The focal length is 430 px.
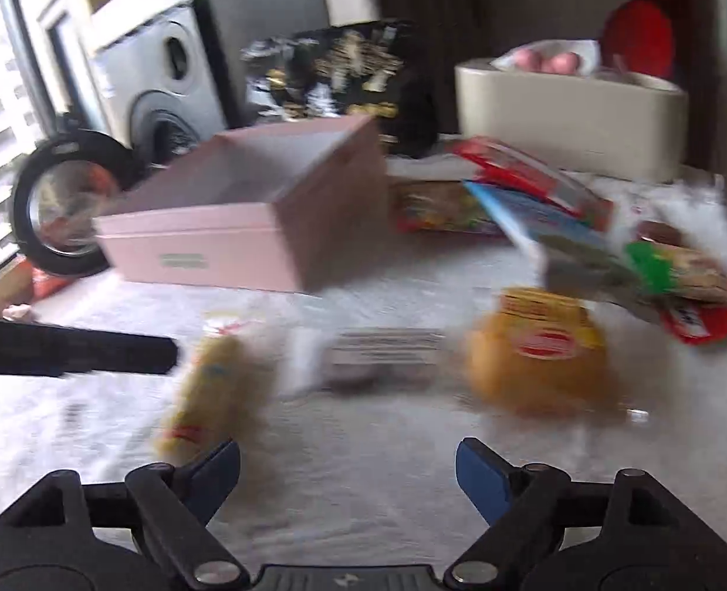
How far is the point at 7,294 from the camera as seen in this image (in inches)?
58.38

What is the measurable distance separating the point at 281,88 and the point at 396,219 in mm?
300

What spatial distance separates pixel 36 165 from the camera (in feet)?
3.305

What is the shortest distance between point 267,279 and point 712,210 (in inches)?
15.38

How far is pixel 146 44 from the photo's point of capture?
0.842m

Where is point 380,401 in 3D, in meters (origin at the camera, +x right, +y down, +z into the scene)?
(0.009, 0.051, 0.210)

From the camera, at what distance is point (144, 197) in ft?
1.238

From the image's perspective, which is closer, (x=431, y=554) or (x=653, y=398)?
(x=431, y=554)

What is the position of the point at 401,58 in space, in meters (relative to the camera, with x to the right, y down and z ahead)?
(0.042, -0.255, 0.420)

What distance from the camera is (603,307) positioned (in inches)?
9.25

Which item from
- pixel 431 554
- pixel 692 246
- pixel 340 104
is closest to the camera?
pixel 431 554

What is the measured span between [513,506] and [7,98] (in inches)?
91.36

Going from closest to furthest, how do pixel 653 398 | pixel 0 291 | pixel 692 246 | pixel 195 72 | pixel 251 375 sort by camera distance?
pixel 653 398 < pixel 251 375 < pixel 692 246 < pixel 195 72 < pixel 0 291

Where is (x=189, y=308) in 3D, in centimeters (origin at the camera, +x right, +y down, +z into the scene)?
(-12.8, 0.8, 30.5)

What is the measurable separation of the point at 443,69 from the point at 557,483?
0.696 m

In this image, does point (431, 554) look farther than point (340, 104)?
No

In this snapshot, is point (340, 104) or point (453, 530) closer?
point (453, 530)

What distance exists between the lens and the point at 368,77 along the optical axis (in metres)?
0.447

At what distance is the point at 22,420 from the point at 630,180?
561mm

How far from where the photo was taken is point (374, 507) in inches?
6.47

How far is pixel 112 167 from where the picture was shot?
115.0 cm

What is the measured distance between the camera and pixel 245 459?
19.3 cm

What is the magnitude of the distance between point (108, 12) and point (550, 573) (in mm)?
1457
